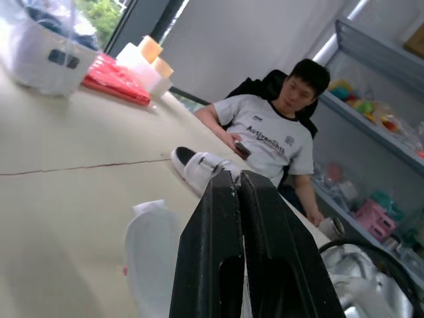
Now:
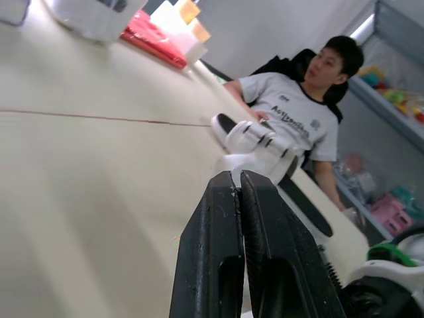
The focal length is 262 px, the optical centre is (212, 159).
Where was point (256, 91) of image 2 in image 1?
[230, 113]
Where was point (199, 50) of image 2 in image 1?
[163, 85]
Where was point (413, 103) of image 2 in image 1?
[380, 111]
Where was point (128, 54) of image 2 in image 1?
[89, 101]
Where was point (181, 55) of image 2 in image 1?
[144, 92]
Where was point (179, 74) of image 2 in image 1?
[143, 111]
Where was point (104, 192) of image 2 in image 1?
[47, 241]
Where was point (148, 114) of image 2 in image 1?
[103, 159]
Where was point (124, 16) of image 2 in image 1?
[79, 70]
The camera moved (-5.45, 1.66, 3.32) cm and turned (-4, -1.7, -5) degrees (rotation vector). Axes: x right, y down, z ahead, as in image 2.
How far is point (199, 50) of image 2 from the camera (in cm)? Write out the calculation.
Match in image 1: (163, 85)
Lens distortion: small
Without the rotation = (163, 85) rotated by (4, 1.7, 5) degrees = (178, 61)
Disparity in x = 178 - 199 = -21 px
Pixels from centre = 178 - 212 = -34 px
Depth = (focal length * move right - pixels from centre * move ahead) / disparity = (262 * (-5.45) - (-34) * 3.32) / (-21) = (-1427.9 - (-112.88)) / (-21) = -1315.02 / (-21) = 62.6 cm
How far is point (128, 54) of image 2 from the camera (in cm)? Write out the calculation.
Match in image 1: (89, 101)
Lens distortion: small
Without the rotation = (89, 101) rotated by (4, 1.7, 5) degrees = (102, 72)
Disparity in x = 102 - 128 = -26 px
Pixels from centre = 102 - 212 = -110 px
Depth = (focal length * move right - pixels from centre * move ahead) / disparity = (262 * (-5.45) - (-110) * 3.32) / (-26) = (-1427.9 - (-365.2)) / (-26) = -1062.7 / (-26) = 40.9 cm
